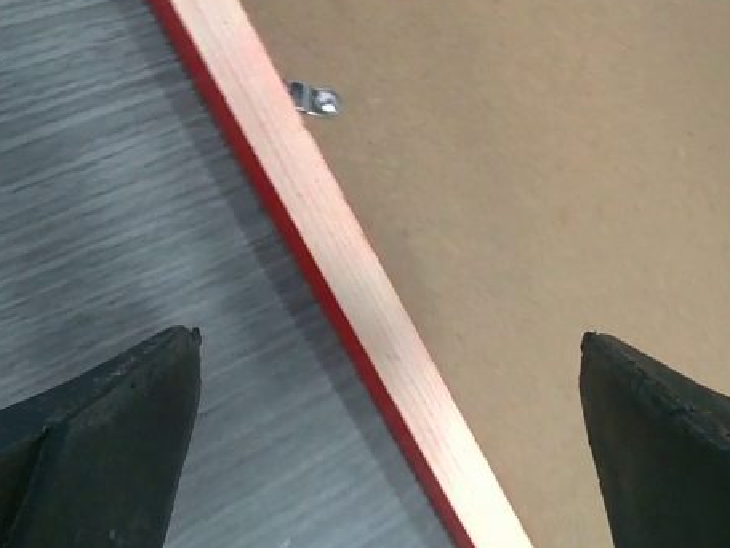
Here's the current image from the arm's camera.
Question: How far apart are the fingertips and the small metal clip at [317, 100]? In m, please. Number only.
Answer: 0.077

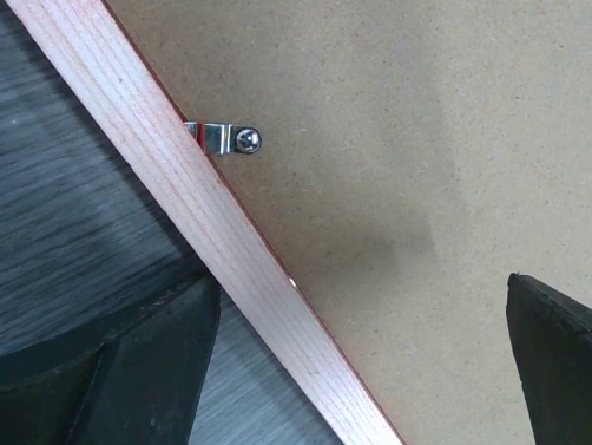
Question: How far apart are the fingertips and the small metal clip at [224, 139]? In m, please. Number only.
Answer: 0.055

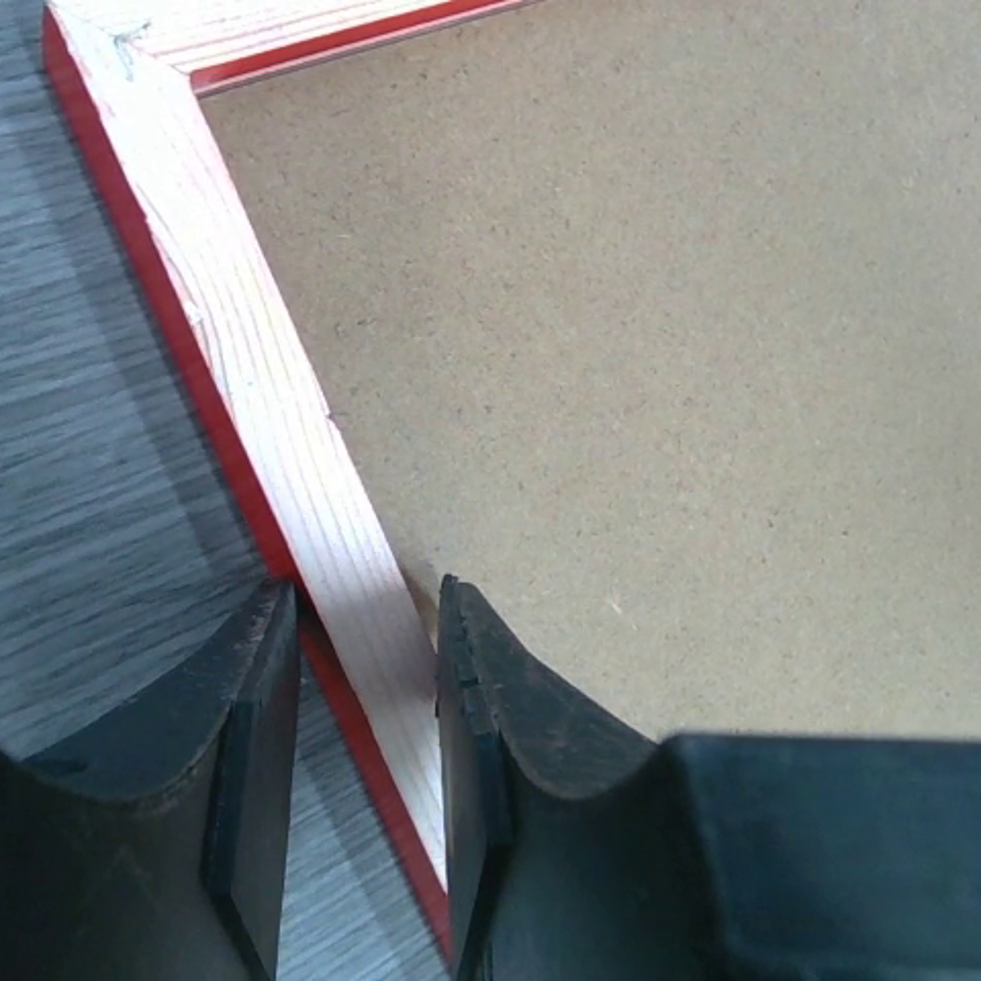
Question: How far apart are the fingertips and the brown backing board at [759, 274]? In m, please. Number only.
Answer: 0.115

